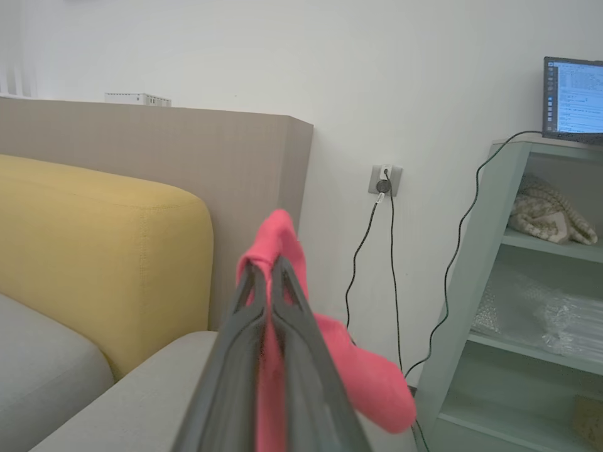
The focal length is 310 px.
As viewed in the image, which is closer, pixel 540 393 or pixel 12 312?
pixel 12 312

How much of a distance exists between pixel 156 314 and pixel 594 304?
4.027ft

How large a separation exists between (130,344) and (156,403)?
0.243 m

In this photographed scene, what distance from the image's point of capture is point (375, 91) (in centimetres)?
105.3

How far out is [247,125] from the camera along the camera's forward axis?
0.912 meters

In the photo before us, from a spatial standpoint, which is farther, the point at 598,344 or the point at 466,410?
the point at 466,410

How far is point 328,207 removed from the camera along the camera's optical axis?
1154 mm

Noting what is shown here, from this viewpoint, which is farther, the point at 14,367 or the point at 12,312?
the point at 12,312

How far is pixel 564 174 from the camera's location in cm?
97.1

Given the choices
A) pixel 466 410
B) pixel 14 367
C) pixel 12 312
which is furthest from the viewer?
pixel 466 410

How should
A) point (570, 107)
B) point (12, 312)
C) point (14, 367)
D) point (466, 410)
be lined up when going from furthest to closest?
point (466, 410), point (570, 107), point (12, 312), point (14, 367)

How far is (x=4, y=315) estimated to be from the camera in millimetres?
658

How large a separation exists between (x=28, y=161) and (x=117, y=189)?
0.543m

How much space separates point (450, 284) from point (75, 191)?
1.170 metres

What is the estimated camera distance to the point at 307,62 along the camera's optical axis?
42.91 inches

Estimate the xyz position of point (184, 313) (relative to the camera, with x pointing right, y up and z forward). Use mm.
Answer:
(-319, -239, 798)

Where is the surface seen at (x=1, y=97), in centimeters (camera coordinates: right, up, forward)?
(-143.1, 62.4, 129.3)

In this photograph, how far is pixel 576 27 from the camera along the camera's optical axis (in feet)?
2.955

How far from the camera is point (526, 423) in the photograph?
3.518 ft

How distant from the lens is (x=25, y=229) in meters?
0.731

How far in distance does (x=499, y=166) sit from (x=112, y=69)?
1.535m

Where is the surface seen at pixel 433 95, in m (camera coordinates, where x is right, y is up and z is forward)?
(0.407, 0.405, 1.013)

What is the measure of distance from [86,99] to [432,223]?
158.9cm
